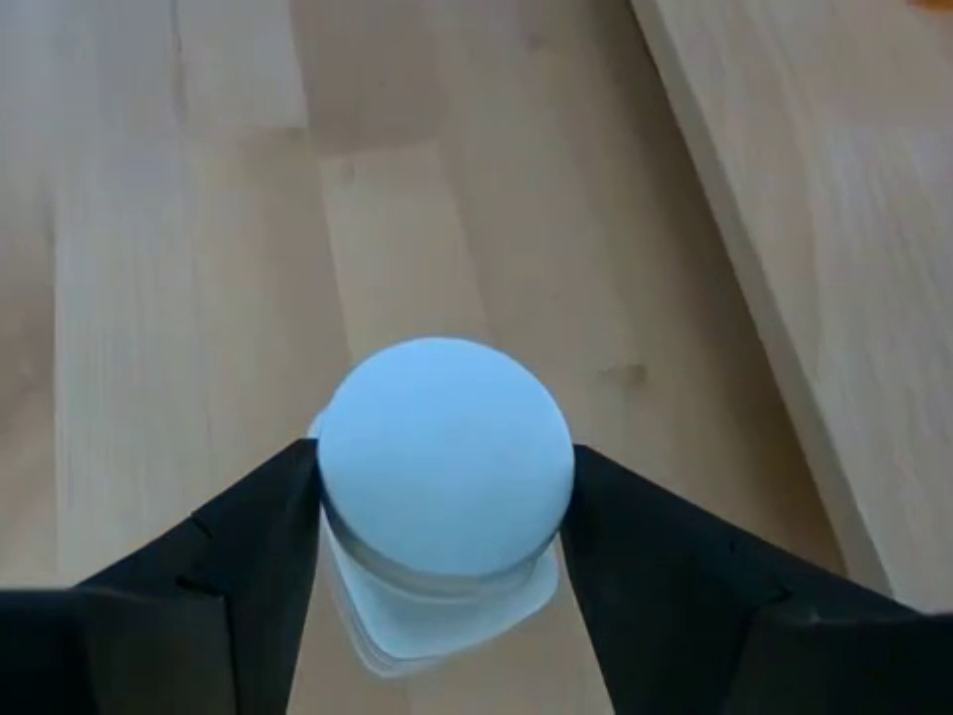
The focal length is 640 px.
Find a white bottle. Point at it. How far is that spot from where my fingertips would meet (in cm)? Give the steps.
Where the fingertips would meet: at (446, 476), depth ≈ 11.0 cm
White bottle: at (441, 429), depth ≈ 9.7 cm
Forward = object depth − fingertip depth = 9.7 − 11.0 = -1.3 cm
Right of the fingertips ≈ -0.2 cm
Down from the fingertips ≈ -0.9 cm
Distance = √(forward² + right² + down²) = √((-1.3)² + (-0.2)² + (-0.9)²) = 1.6 cm
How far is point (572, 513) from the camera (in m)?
0.10
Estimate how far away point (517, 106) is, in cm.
24.9
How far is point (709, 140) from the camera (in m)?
0.19
